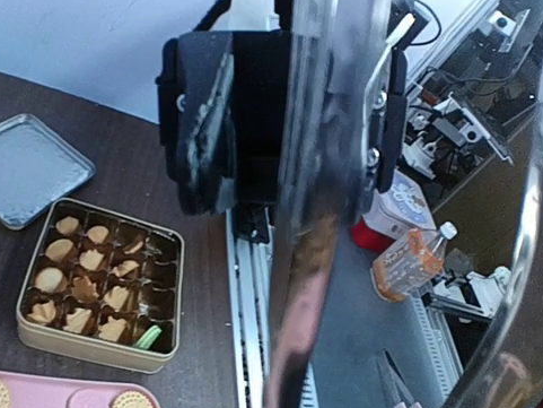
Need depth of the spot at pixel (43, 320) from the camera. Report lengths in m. 0.339 m.
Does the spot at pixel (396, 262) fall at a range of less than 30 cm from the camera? No.
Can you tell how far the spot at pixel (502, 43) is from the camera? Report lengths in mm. 677 mm.
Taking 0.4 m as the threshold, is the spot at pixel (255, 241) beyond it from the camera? Yes.
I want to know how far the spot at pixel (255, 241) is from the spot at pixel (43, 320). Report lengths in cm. 39.1 cm.
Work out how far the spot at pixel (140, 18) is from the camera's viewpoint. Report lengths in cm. 64.4 cm.
